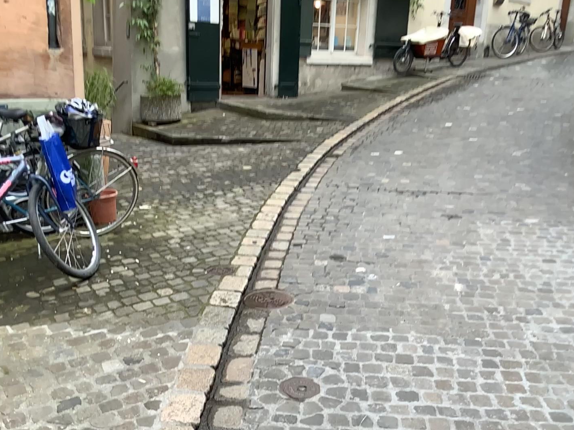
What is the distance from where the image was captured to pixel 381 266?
4.28 m

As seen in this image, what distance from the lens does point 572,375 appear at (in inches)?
116

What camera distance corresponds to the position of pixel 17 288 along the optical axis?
3.91m

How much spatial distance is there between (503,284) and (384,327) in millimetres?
1007

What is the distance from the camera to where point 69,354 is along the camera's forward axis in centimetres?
305

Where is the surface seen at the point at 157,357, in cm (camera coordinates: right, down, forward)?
(-61, 67, 301)

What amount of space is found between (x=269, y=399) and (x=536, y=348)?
4.57 feet

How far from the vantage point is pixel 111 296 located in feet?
12.2

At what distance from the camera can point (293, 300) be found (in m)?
3.78

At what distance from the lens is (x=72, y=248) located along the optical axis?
4.47m

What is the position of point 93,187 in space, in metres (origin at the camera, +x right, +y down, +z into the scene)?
(-1.40, -0.19, 4.64)

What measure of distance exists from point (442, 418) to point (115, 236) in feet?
9.65

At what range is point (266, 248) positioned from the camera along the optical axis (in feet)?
15.0

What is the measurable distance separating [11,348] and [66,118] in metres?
1.69

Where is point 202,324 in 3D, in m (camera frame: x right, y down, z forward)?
(-0.44, 0.57, 3.36)

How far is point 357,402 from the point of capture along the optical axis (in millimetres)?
2720
